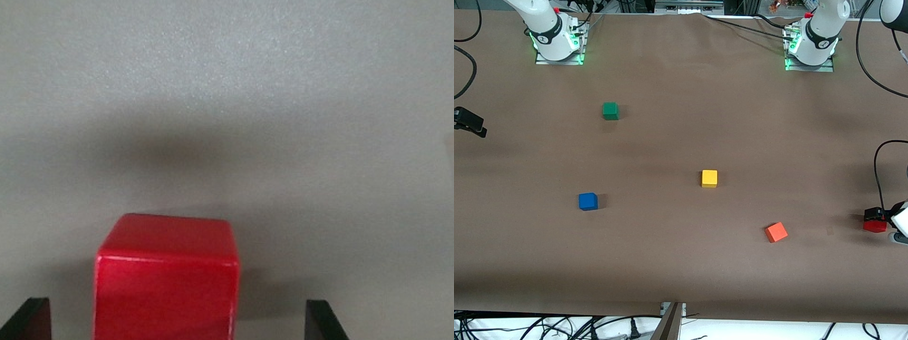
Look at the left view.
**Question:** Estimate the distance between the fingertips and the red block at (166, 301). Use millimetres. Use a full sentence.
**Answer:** The distance separating the red block at (166, 301) from the fingertips is 17 mm.

